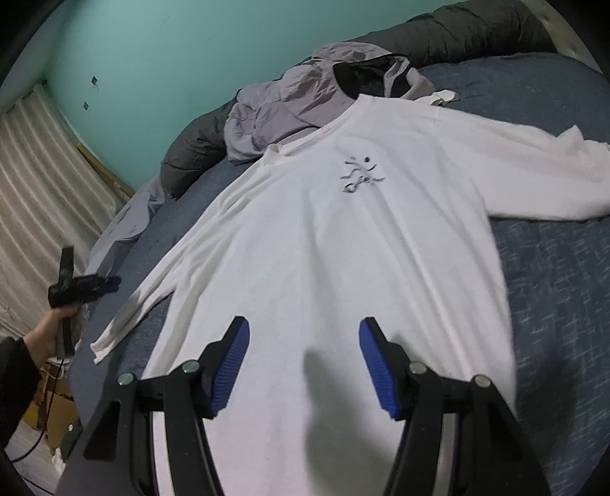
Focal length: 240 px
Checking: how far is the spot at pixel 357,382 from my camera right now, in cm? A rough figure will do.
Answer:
Approx. 12 centimetres.
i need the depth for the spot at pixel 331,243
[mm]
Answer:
Approx. 204 millimetres.
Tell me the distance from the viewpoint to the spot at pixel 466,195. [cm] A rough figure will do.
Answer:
Approx. 15 centimetres.
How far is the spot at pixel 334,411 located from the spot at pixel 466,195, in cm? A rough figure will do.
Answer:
Approx. 18 centimetres.
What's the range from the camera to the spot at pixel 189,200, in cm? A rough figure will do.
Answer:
Approx. 76 centimetres.
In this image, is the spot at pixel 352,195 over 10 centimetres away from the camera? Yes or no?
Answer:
Yes.
